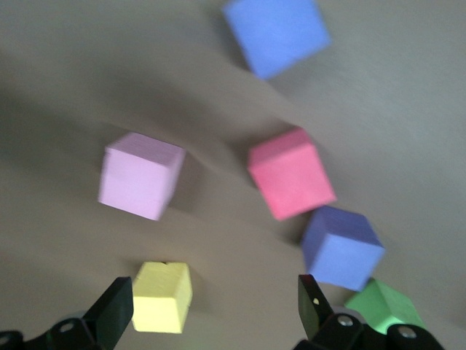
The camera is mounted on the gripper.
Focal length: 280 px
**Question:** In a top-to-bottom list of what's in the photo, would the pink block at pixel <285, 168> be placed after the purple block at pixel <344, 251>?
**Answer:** No.

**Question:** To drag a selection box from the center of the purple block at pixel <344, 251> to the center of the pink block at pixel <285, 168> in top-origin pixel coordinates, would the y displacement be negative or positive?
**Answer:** Negative.

